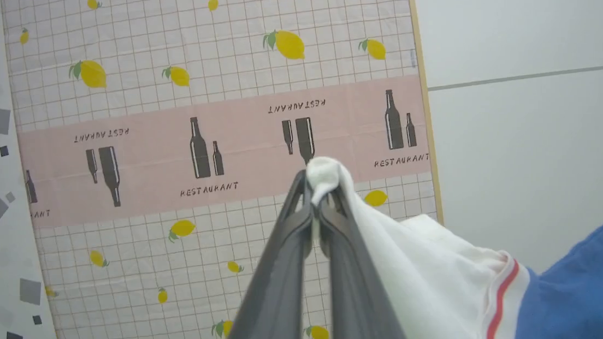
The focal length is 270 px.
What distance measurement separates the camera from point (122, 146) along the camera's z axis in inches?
31.57

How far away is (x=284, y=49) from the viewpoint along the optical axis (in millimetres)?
793

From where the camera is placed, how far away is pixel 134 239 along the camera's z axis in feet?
2.714

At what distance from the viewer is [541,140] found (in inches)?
40.13

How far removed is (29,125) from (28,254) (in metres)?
0.407

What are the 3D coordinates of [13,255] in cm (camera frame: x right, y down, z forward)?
(-92.4, 27.9, 81.8)

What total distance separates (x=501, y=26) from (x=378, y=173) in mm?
798

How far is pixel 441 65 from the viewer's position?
0.995 meters

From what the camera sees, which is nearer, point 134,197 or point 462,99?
point 134,197

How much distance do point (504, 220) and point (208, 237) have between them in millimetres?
1108

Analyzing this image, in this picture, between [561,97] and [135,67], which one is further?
[561,97]

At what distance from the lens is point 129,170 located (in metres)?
0.808

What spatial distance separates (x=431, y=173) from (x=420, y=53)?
1.221ft

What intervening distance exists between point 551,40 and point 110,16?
158.9 centimetres

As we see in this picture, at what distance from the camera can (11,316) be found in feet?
2.759

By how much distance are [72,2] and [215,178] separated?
2.267 feet

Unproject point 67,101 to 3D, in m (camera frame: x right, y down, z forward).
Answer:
(-0.714, -0.206, 0.785)

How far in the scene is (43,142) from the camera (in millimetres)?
793

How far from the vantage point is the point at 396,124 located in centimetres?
82.3

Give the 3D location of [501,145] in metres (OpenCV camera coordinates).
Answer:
(0.778, -0.094, 1.019)
